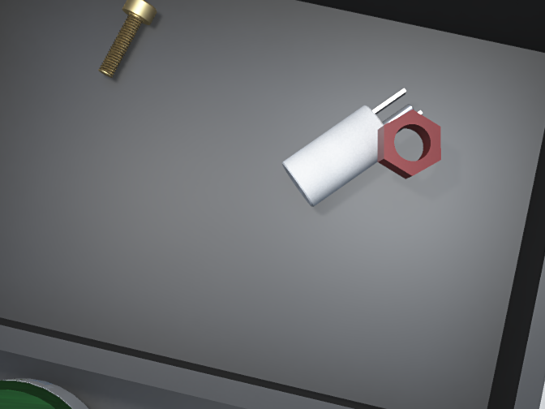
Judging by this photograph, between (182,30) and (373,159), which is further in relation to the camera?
(182,30)

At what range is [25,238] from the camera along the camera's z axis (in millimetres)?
513

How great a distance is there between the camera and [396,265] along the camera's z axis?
500 millimetres

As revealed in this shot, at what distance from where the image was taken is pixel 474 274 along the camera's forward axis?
497 mm

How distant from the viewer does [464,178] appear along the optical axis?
1.653 feet

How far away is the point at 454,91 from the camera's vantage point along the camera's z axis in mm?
510

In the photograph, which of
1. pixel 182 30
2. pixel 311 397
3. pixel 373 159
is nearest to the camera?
pixel 311 397

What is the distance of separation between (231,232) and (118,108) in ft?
0.269

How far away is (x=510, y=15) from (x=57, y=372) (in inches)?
10.43

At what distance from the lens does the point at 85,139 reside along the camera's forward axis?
20.38 inches

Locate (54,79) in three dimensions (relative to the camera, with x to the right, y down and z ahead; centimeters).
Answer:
(-10.6, -6.1, 52.3)

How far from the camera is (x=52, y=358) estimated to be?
0.432 meters

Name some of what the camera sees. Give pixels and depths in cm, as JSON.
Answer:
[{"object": "plug", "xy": [340, 152], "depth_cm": 48.1}, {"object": "nut", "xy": [426, 135], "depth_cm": 47.3}, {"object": "bolt", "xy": [127, 32], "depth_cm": 51.2}]

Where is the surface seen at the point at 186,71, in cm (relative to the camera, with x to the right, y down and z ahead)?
(-4.2, -6.5, 51.9)

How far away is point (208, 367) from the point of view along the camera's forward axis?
49.4cm

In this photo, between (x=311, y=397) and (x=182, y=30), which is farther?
(x=182, y=30)

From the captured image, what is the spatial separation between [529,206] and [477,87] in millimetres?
63

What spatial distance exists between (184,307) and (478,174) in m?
0.152
